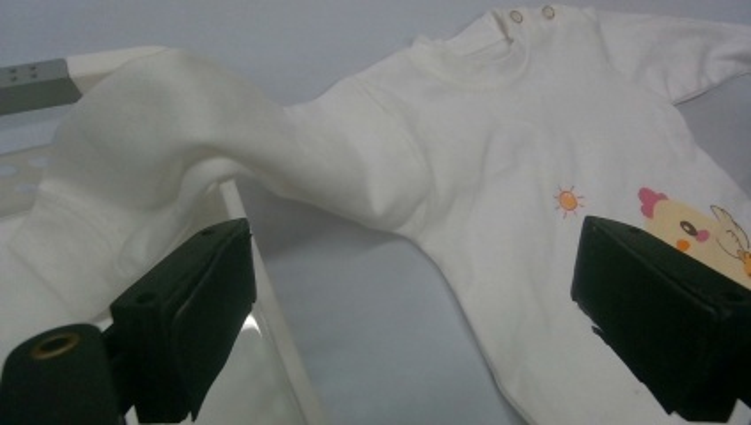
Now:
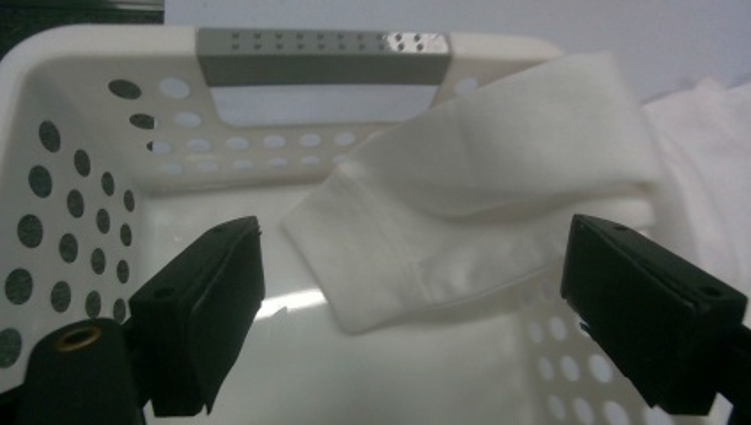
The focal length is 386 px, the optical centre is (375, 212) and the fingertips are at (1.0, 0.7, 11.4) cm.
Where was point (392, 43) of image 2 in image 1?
[5, 77]
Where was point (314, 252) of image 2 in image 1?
[41, 263]
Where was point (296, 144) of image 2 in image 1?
out of view
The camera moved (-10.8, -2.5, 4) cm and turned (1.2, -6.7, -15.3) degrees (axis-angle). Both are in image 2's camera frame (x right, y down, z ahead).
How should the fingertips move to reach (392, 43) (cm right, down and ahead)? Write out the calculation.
Match in image 1: (5, 77)
Lens distortion: small
Corrected for the turn = (5, 77) rotated by (-1.2, 6.7, 15.3) degrees = (127, 20)
Disparity in x = 127 - 392 = -265 px
Pixels from centre = 127 - 375 = -248 px
Depth = (focal length × move right - pixels from centre × move ahead) / disparity = (386 × (-10.8) - (-248) × 4) / (-265) = (-4168.8 - (-992)) / (-265) = -3176.8 / (-265) = 12.0 cm
Right of the camera = (x - centre x) × depth / focal length = (392 - 375) × 12.0 / 386 = 0.5 cm
Down from the camera = (y - centre y) × depth / focal length = (43 - 212) × 12.0 / 386 = -5.3 cm
Offset = (right, down, depth) - fingertips = (0.5, -5.3, 12.0) - (1.0, 0.7, 11.4) = (-0.5, -6.0, 0.6) cm
Between the fingers? no
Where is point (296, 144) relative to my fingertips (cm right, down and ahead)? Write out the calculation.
Match in image 1: out of view, so can't triangulate
Depth by eye ≈ 15.5 cm
Right of the camera = (x - centre x) × depth / focal length = (296 - 375) × 15.5 / 386 = -3.2 cm
Down from the camera = (y - centre y) × depth / focal length = (144 - 212) × 15.5 / 386 = -2.7 cm
Offset = (right, down, depth) - fingertips = (-3.2, -2.7, 15.5) - (1.0, 0.7, 11.4) = (-4.2, -3.4, 4.1) cm
Between the fingers? no
